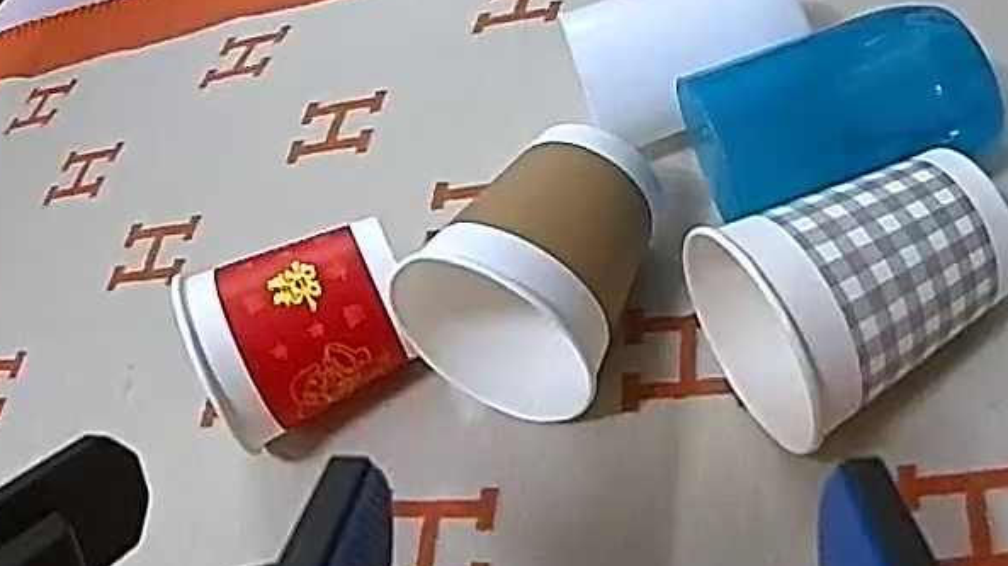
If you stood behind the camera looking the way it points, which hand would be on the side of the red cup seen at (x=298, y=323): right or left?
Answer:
left
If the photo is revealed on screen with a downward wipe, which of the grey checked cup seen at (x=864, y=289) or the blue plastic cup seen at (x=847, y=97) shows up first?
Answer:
the blue plastic cup
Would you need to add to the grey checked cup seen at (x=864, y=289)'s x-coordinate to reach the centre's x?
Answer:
no
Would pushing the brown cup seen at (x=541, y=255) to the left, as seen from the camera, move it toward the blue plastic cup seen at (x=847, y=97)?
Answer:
no
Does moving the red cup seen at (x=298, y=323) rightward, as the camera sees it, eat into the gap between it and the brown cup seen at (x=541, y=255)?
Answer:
yes
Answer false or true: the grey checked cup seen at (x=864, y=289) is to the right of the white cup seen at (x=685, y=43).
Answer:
true
